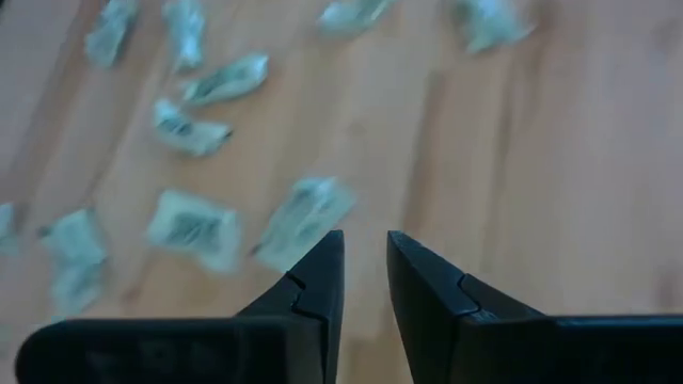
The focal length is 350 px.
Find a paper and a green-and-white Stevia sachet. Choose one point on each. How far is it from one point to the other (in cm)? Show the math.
Paper: at (321, 201), depth ≈ 18.9 cm
Green-and-white Stevia sachet: at (236, 80), depth ≈ 20.6 cm
Offset in the image plane ≈ 8.8 cm
Depth offset = 20.6 - 18.9 = 1.7 cm
Total distance = √(offset in the image plane² + depth offset²) = √(8.8² + 1.7²) = 9.0 cm
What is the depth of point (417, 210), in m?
0.184
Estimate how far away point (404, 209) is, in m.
0.185
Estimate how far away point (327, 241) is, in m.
0.098
